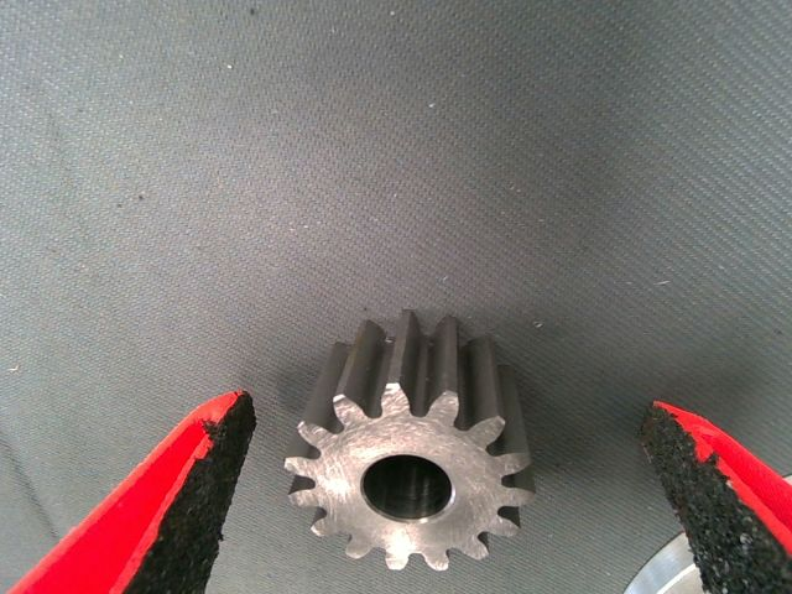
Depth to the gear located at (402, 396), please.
7.3 cm
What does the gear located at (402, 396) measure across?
4.0 cm
